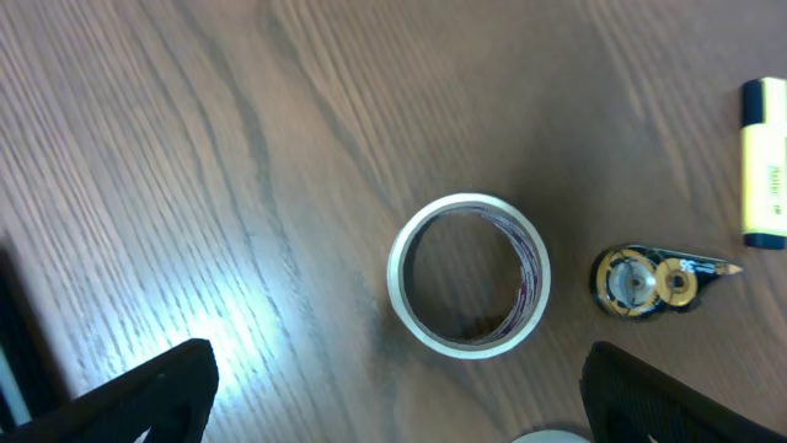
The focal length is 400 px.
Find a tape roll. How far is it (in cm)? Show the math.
Location: (482, 204)
Endpoints: (412, 218), (527, 334)
Apparent size = √((527 - 412)² + (334 - 218)²) = 163 px
Real size ≈ 9.0 cm
Depth = focal length · real size / apparent size = 400 · 9.0 / 163 = 22.1 cm
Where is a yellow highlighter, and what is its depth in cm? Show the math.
Location: (764, 100)
Endpoints: (764, 78), (764, 247)
Apparent size = 247 - 78 = 169 px
Real size ≈ 11.6 cm
Depth = focal length · real size / apparent size = 400 · 11.6 / 169 = 27.5 cm
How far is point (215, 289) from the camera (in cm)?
22.7
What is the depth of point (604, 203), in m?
0.258
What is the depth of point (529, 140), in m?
0.259
